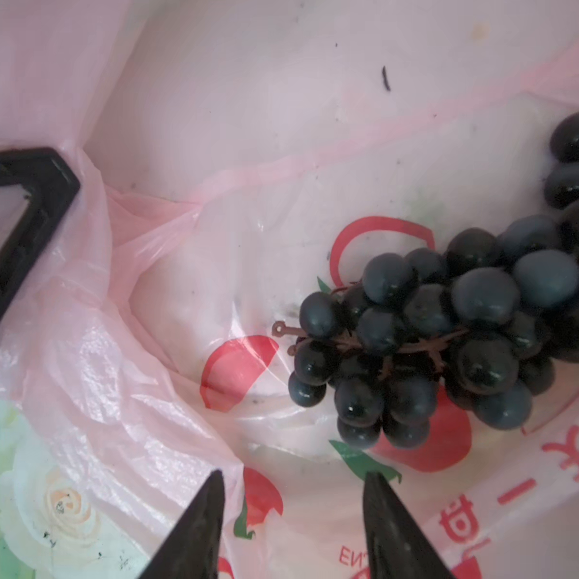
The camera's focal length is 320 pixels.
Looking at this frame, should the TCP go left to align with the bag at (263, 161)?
Yes

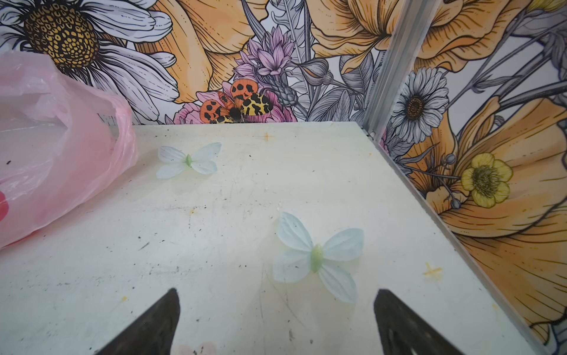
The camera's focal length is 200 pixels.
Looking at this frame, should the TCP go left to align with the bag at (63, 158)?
Yes

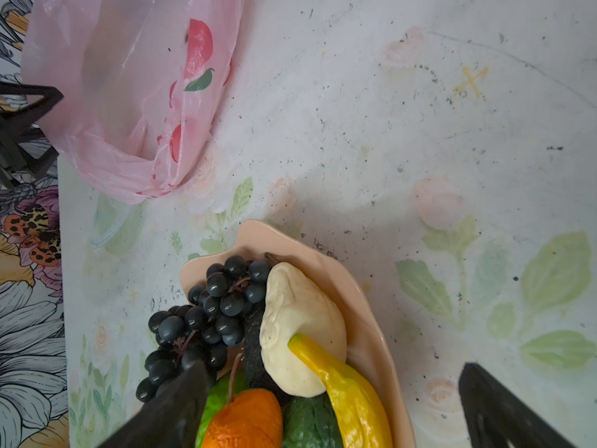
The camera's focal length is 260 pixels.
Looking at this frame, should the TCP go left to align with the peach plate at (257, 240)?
Yes

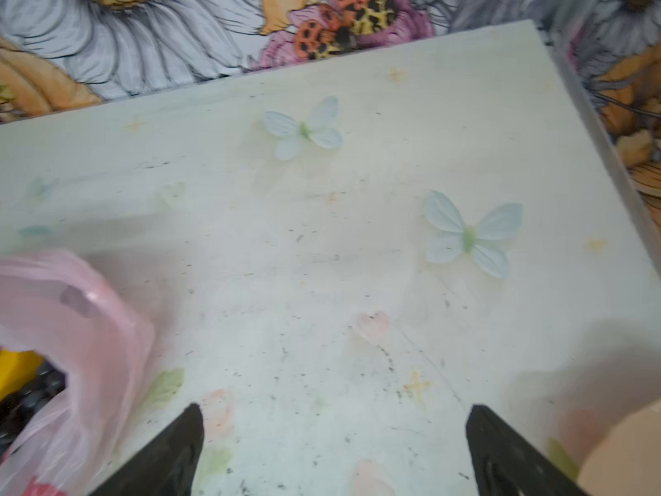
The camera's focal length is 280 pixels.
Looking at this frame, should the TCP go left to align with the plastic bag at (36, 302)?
Yes

